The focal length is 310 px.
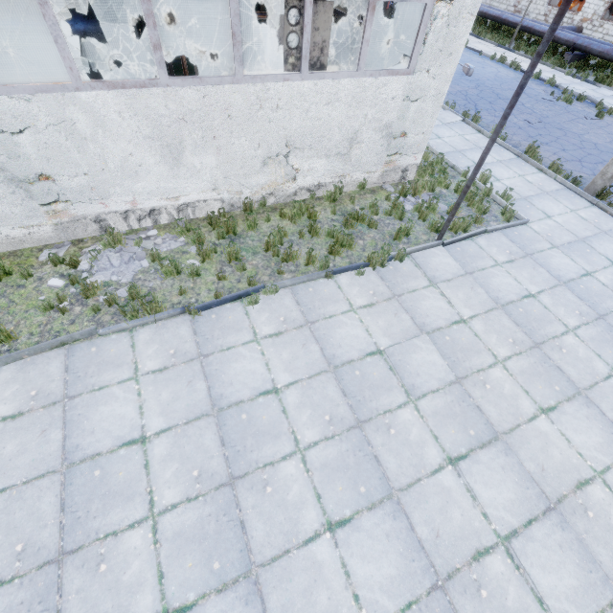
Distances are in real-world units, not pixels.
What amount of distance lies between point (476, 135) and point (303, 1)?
9449 millimetres

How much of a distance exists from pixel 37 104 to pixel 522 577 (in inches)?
377

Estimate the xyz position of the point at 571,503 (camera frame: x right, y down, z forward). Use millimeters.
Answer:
(3736, 2777, 4324)

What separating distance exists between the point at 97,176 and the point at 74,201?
28.9 inches

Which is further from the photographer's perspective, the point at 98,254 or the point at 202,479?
the point at 98,254

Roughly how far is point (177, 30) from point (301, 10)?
2.14 metres

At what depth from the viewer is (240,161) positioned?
6.84 metres

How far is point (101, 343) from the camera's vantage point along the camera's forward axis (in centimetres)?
523

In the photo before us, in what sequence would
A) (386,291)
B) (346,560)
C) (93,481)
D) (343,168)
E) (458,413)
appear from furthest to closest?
(343,168), (386,291), (458,413), (93,481), (346,560)

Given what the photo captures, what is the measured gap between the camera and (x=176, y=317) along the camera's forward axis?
223 inches

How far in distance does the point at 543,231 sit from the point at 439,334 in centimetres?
523

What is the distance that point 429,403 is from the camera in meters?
5.05

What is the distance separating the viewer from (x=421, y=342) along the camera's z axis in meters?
5.69

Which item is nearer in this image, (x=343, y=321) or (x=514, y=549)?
(x=514, y=549)

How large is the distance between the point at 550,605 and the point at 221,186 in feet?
28.5

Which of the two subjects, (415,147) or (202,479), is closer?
(202,479)

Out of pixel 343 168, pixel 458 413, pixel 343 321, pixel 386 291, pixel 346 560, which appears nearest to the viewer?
pixel 346 560

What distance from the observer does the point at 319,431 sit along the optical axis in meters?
4.64

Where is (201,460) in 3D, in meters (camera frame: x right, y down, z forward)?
(-1.46, 2.14, 4.27)

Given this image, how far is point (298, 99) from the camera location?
6336 millimetres

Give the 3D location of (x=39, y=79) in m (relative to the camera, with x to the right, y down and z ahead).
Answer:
(-7.18, -6.12, 8.25)

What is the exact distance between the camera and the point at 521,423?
16.3 feet

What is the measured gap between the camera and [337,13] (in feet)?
34.0
